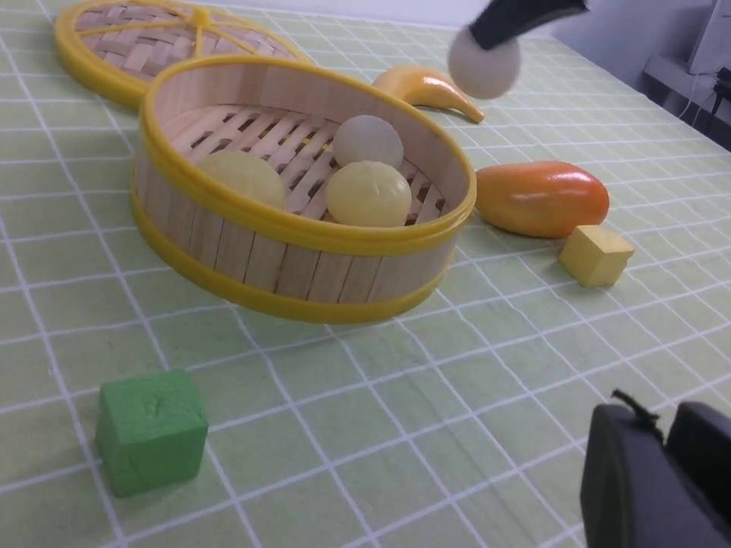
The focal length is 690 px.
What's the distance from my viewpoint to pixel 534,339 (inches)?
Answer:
17.9 in
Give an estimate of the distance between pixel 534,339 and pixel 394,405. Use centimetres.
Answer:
13.1 cm
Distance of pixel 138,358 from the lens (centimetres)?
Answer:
34.5 cm
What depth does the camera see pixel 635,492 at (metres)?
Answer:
0.088 m
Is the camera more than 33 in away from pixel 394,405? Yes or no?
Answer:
No
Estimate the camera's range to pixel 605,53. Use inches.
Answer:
47.5 in
